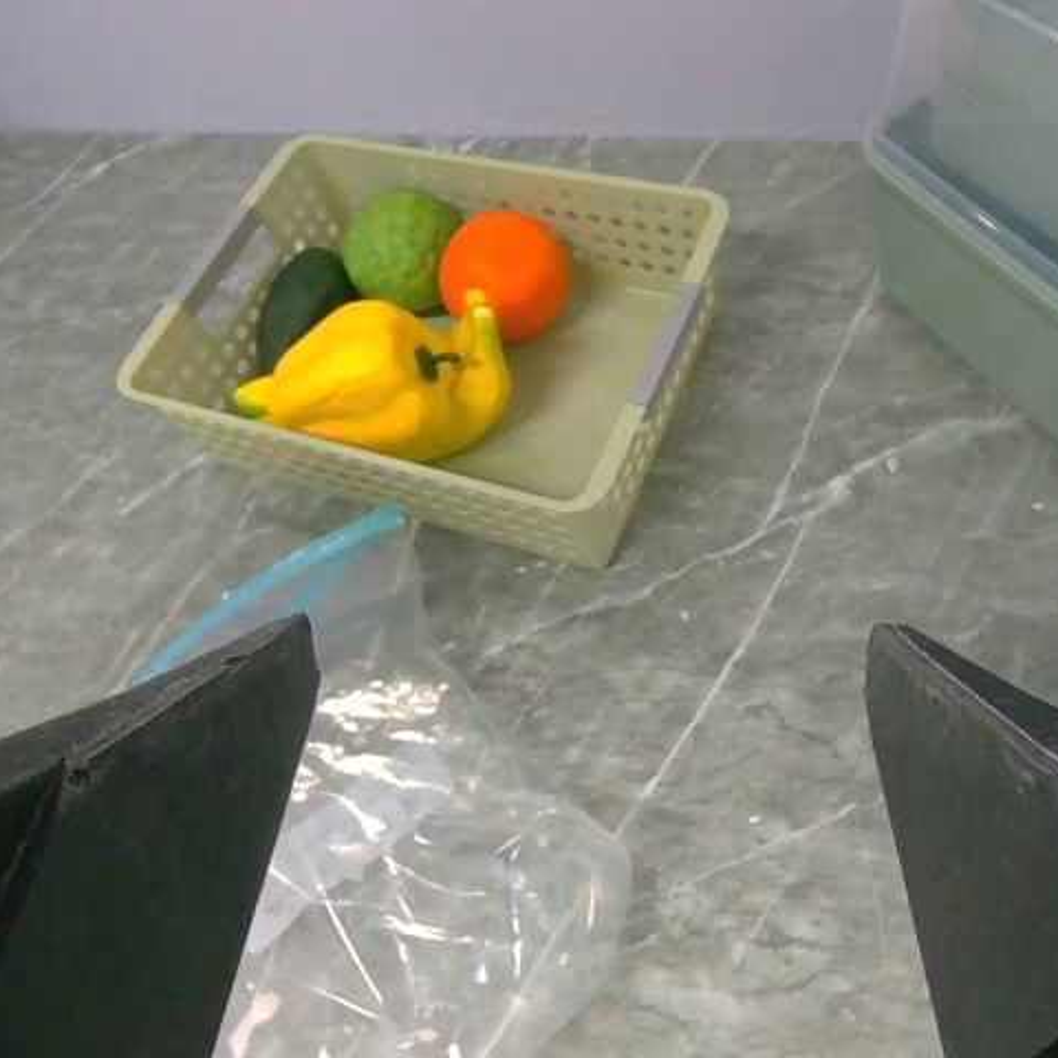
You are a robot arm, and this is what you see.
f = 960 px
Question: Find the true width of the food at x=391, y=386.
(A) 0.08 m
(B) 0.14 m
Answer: A

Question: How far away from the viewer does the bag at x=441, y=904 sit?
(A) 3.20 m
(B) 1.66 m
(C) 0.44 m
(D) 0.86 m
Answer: C

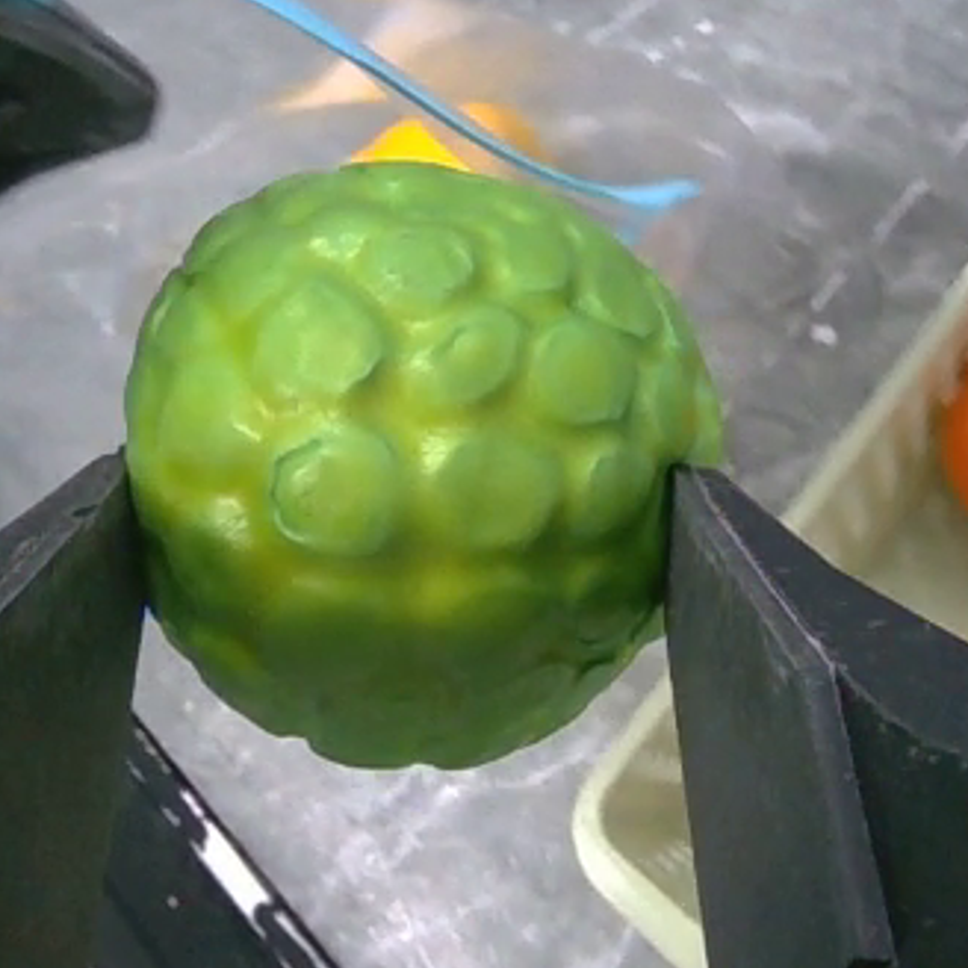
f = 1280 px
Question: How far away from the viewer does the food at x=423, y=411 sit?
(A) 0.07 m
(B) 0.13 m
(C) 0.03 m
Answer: B

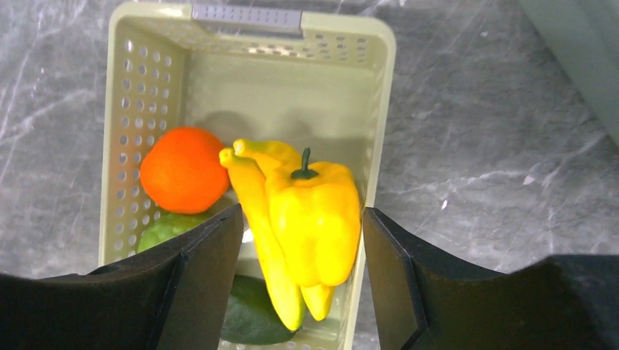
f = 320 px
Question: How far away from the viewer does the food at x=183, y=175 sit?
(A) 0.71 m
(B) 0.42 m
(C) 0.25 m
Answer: C

